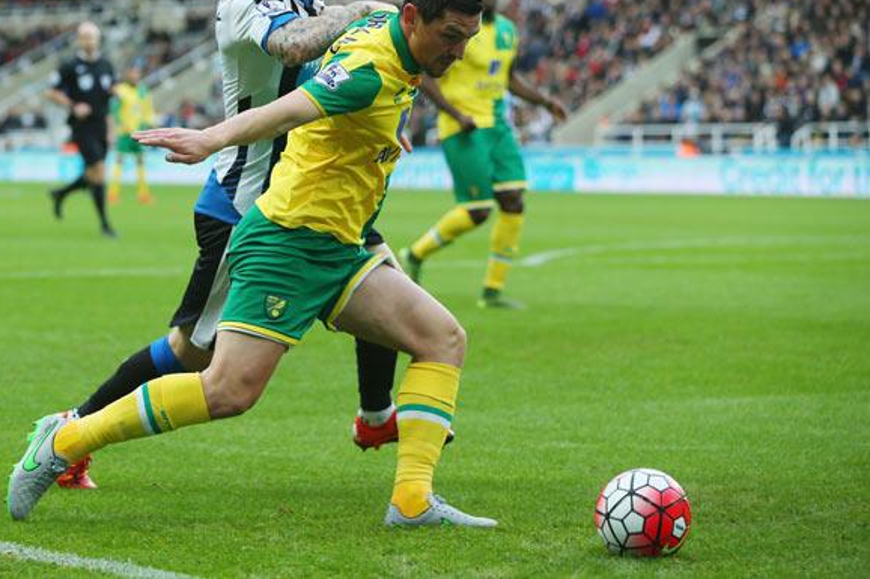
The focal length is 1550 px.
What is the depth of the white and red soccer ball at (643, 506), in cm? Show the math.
Edges: (594, 513), (691, 513)
Physical size ≈ 31.0 cm
Size in the image = 691 - 594 = 97 px
Depth = focal length * physical size / size in the image = 1550 * 31.0 / 97 = 495.4 cm
